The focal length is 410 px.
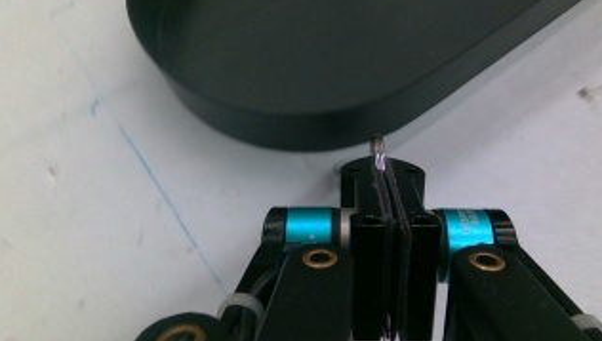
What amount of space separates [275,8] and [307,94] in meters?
0.06

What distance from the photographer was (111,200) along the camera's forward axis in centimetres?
17.5

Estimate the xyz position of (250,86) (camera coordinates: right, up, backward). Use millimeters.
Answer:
(-22, 37, -187)

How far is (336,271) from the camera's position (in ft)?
0.23

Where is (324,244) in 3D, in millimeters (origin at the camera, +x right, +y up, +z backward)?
(5, -14, -77)

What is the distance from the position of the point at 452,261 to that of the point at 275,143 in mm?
108

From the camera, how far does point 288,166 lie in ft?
0.57

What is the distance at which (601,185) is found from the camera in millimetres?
153

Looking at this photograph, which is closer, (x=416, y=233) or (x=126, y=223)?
(x=416, y=233)

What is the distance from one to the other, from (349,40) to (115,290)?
0.14m

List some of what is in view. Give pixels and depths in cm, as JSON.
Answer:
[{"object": "black oval tray", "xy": [260, 120], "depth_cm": 15.5}]

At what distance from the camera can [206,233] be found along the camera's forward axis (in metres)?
0.16

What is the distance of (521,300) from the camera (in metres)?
0.06

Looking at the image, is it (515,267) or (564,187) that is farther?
(564,187)

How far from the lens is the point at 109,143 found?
7.36 inches

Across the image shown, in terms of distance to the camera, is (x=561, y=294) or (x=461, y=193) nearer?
(x=561, y=294)

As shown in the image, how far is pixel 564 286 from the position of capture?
139 mm

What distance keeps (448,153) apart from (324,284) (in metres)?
0.12
